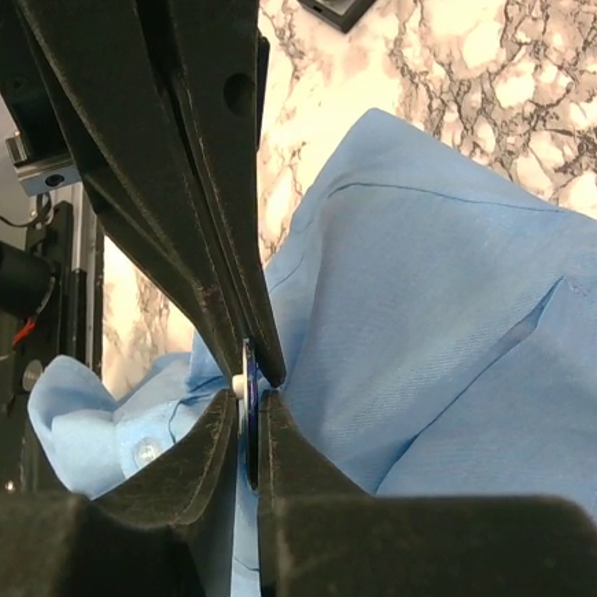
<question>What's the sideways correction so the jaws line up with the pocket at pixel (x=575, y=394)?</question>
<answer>5.2 in to the right</answer>
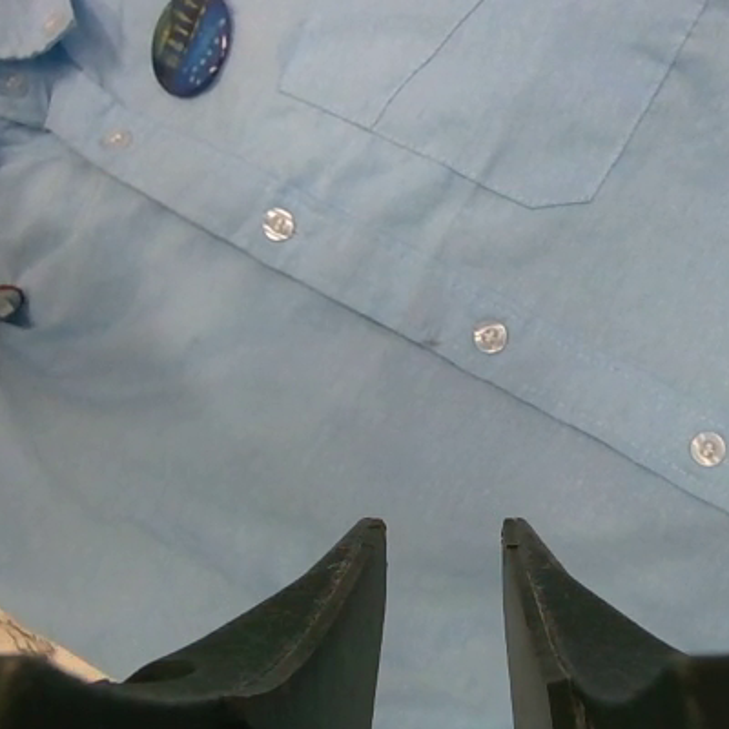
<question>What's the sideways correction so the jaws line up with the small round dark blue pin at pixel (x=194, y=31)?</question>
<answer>4.0 in to the left</answer>
